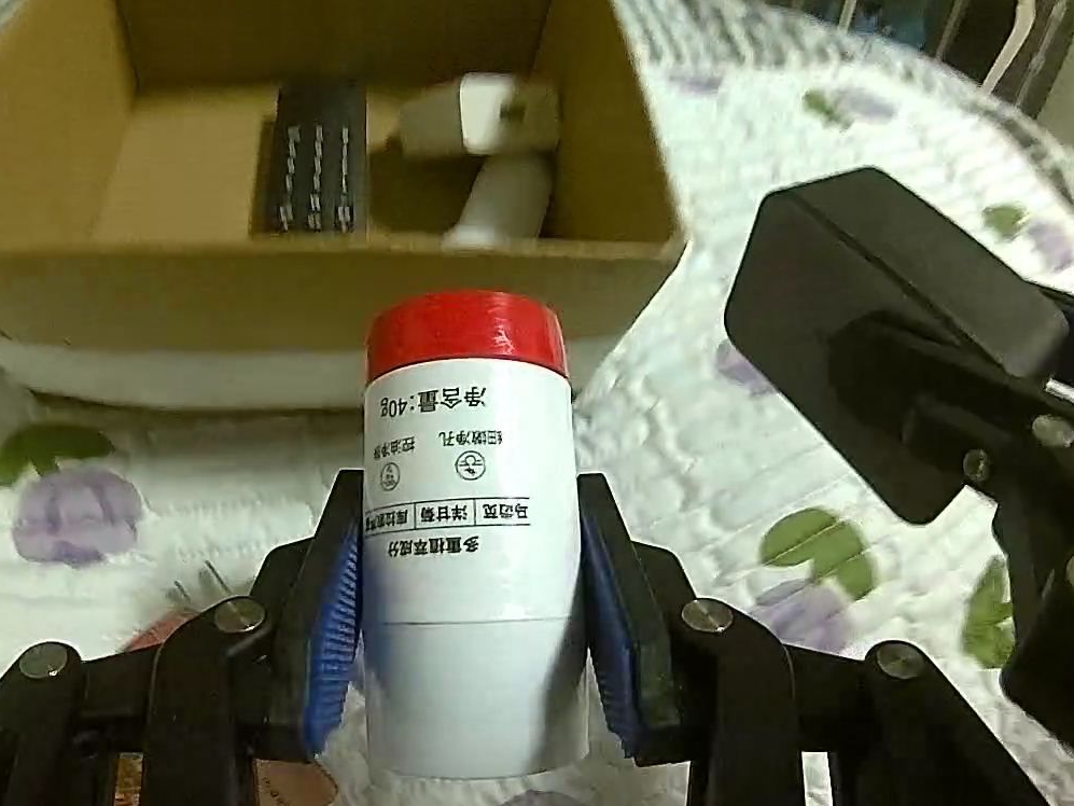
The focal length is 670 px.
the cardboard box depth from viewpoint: 25.0 centimetres
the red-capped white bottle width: 3.3 centimetres
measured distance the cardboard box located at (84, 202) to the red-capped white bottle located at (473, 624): 25.4 centimetres
